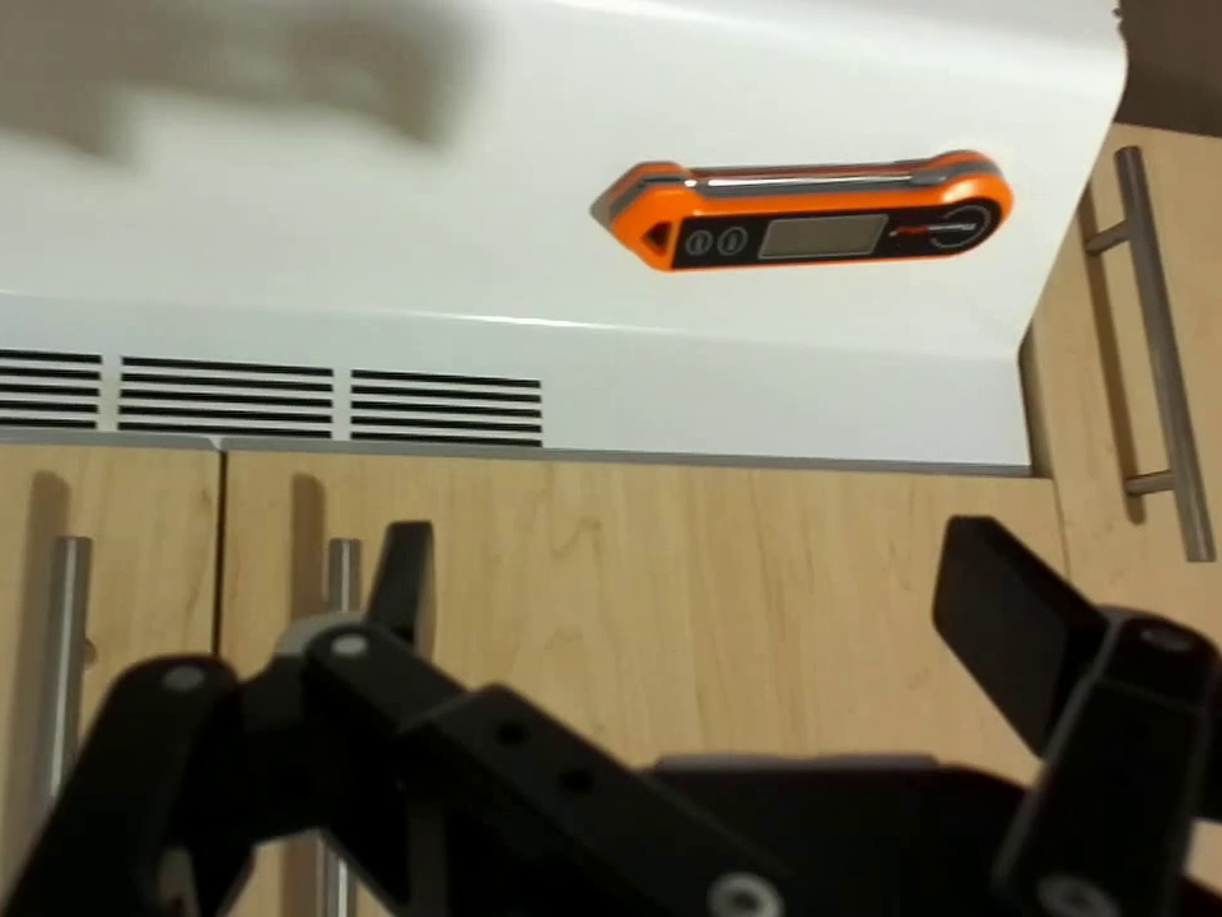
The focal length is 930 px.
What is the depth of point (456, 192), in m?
0.350
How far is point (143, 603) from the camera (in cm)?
34.4
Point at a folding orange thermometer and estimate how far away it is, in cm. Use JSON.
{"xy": [798, 214], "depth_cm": 34.8}
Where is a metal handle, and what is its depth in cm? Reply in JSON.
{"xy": [1178, 479], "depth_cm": 43.5}
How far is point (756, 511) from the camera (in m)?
0.412
